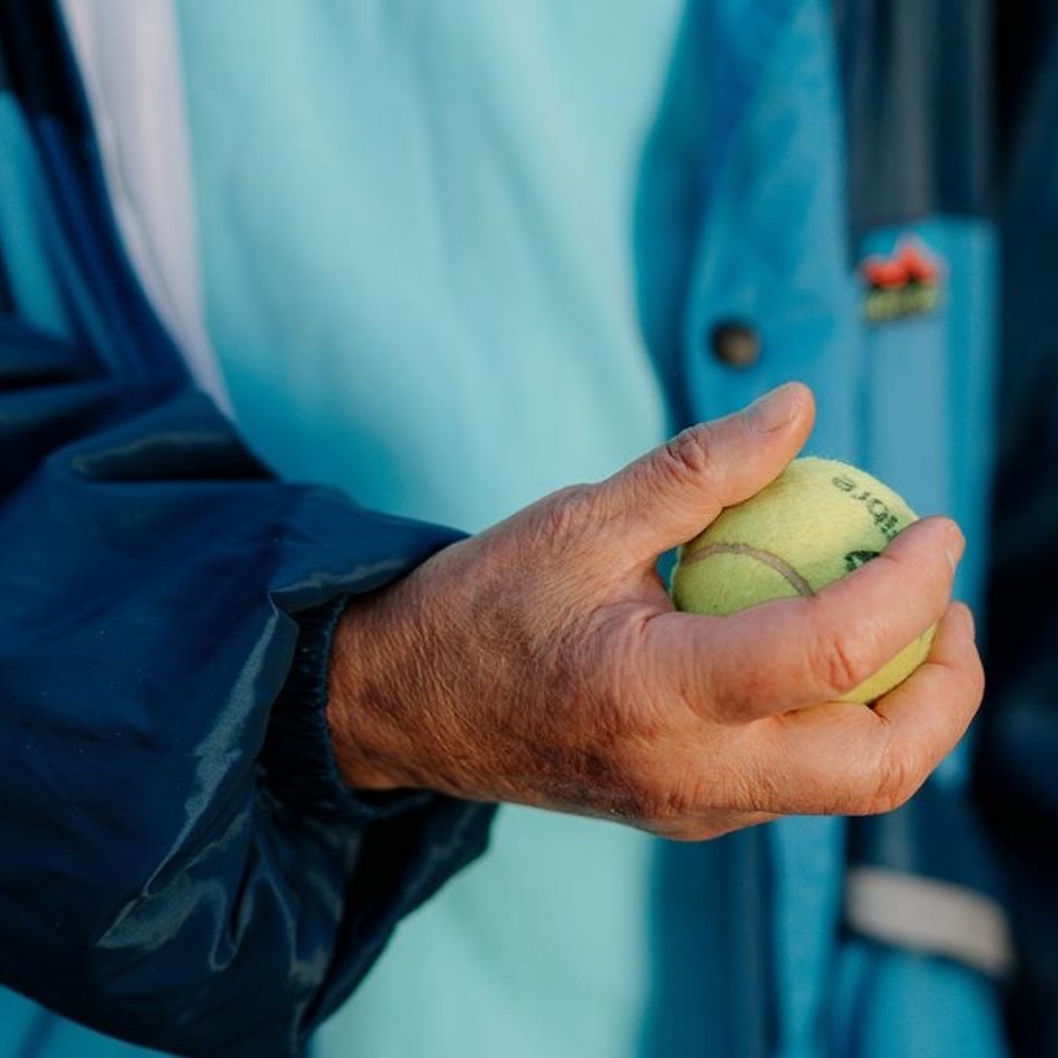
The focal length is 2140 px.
How far does the tennis ball near <796, 550> lie from the point of view of this shot? Round it. Answer in a sentence. -> Measured from the camera, the tennis ball near <796, 550> is 22 inches away.
Compared to 4.1 inches, is the tennis ball near <796, 550> wider? -> No
